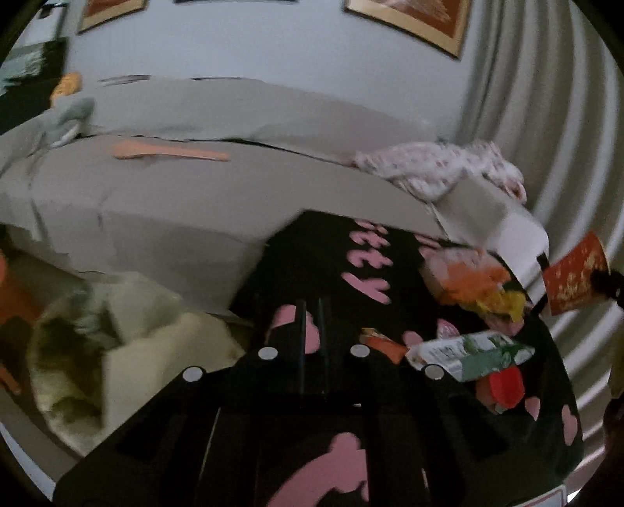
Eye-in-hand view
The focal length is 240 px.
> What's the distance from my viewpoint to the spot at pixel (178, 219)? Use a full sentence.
Along the camera's viewing axis, the spot at pixel (178, 219) is 46.2 centimetres out.
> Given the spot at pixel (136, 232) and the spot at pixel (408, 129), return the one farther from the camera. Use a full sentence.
Of the spot at pixel (136, 232) and the spot at pixel (408, 129), the one farther from the camera is the spot at pixel (408, 129).
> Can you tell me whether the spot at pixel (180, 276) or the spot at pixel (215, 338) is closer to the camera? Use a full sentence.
Of the spot at pixel (180, 276) and the spot at pixel (215, 338), nearest the camera position is the spot at pixel (215, 338).
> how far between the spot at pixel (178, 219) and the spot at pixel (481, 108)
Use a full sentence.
A straight line from the spot at pixel (178, 219) to the spot at pixel (481, 108) would be 143.3 centimetres long.
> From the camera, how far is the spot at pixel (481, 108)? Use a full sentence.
Looking through the camera, the spot at pixel (481, 108) is about 85.8 centimetres away.
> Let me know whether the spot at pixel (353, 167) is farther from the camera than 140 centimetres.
No.
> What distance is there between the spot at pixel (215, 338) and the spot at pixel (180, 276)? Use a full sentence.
As the crow flies, the spot at pixel (215, 338) to the spot at pixel (180, 276) is 39.3 centimetres.
